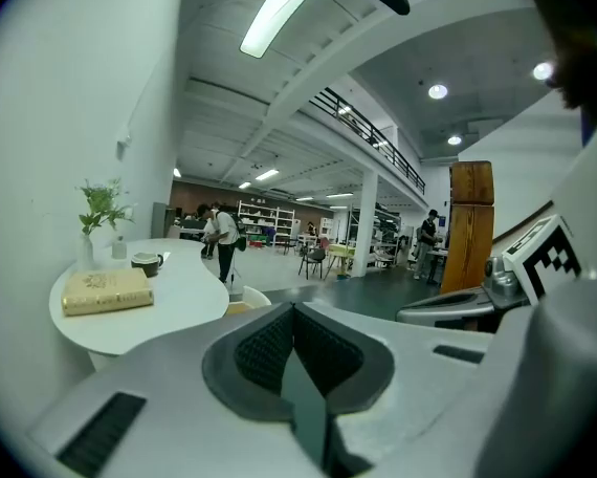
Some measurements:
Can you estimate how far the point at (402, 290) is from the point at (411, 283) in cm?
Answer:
The direct distance between the point at (411, 283) and the point at (402, 290) works out to 72cm.
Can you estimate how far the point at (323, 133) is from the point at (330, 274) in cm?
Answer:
The direct distance between the point at (330, 274) and the point at (323, 133) works out to 329cm.
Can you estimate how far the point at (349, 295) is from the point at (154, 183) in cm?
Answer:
The direct distance between the point at (154, 183) and the point at (349, 295) works out to 289cm.
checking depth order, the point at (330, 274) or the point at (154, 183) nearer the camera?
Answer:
Checking the point at (330, 274) against the point at (154, 183), the one with less depth is the point at (154, 183).
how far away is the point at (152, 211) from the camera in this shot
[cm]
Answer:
Seen from the camera, the point at (152, 211) lies at a depth of 124cm.
